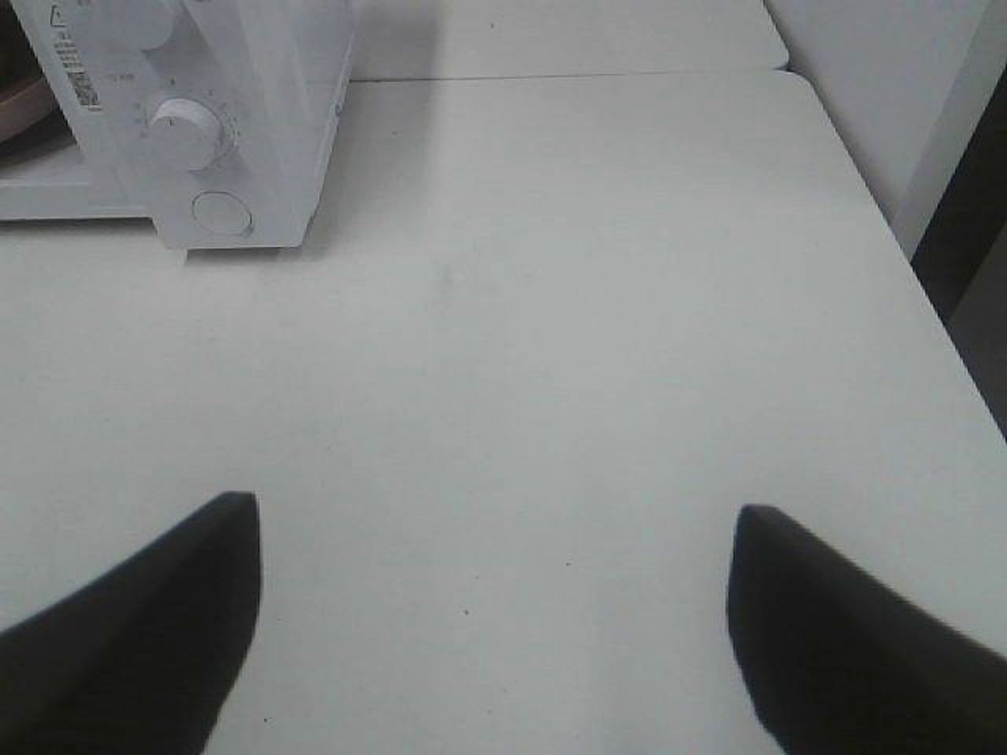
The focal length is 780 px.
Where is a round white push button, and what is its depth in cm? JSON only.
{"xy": [222, 213], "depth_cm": 50.5}
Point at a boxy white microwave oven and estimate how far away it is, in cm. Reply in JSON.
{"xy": [183, 114], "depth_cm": 43.9}
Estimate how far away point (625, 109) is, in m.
0.65
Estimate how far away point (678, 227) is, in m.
0.55
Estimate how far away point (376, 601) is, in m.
0.37
